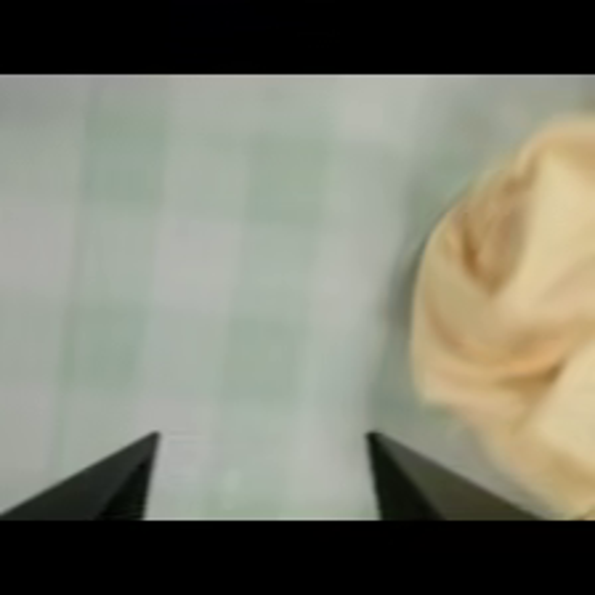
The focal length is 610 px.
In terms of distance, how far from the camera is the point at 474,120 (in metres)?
0.320

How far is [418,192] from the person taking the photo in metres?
0.316

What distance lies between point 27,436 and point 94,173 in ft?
0.449

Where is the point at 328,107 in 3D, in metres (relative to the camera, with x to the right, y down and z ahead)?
(0.035, -0.113, 0.308)

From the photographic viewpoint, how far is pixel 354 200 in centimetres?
31.4

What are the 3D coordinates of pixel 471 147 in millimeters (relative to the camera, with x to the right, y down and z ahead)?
(112, -96, 320)

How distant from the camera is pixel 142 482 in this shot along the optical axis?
0.177m

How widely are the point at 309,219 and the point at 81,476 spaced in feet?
0.654

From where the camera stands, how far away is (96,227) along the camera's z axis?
308 mm

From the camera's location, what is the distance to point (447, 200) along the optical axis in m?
0.320

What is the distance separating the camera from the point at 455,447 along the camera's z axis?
330 mm

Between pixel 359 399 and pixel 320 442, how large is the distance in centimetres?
3.1

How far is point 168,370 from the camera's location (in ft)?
1.031

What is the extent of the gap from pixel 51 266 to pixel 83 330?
0.117 ft

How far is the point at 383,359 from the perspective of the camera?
327 mm

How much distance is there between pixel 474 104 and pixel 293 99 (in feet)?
0.317

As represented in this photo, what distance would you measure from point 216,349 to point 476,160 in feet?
0.555

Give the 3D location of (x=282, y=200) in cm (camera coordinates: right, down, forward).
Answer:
(1.3, -6.7, 31.2)
